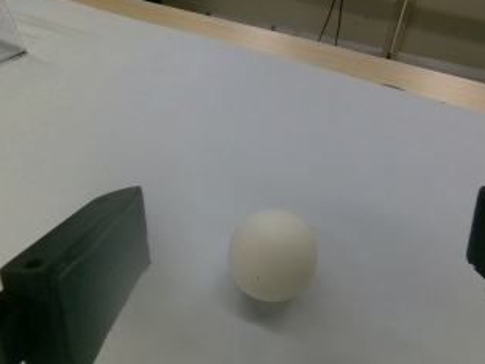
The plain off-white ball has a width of 1.5 in.
